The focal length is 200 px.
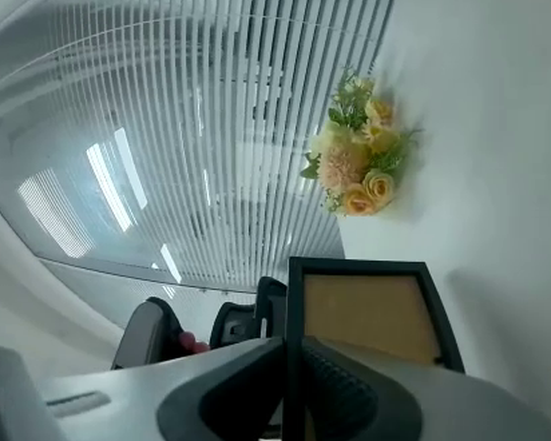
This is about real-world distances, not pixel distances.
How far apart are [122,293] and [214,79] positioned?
1.34 meters

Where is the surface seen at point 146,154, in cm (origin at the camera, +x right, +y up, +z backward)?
(-34.4, 17.9, -48.7)

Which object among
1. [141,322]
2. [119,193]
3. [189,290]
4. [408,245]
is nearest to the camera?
[141,322]

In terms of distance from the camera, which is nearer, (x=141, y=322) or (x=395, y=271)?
(x=395, y=271)

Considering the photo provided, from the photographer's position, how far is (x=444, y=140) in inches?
5.76

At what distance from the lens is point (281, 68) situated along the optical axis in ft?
1.13

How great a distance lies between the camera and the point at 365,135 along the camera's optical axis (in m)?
0.23

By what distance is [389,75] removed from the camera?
24.6cm

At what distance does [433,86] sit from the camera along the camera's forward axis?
0.511ft

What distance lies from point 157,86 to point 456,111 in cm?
52.6

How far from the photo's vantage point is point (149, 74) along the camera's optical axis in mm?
357

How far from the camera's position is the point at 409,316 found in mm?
108

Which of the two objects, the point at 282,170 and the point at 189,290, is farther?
the point at 189,290

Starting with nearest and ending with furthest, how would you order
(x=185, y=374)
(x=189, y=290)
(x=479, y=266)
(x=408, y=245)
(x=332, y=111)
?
(x=185, y=374)
(x=479, y=266)
(x=408, y=245)
(x=332, y=111)
(x=189, y=290)

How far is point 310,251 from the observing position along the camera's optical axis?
2.319 ft

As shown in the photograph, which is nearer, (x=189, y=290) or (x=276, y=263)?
(x=276, y=263)

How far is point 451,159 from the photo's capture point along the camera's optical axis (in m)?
0.14

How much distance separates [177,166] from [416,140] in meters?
0.53

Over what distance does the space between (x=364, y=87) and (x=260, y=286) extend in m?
0.66

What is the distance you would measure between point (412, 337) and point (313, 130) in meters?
0.42

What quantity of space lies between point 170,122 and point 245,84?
19.7 centimetres

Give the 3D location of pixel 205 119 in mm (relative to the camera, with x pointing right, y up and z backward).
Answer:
(-160, 228, -427)

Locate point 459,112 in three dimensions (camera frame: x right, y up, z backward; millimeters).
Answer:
(157, 98, -126)
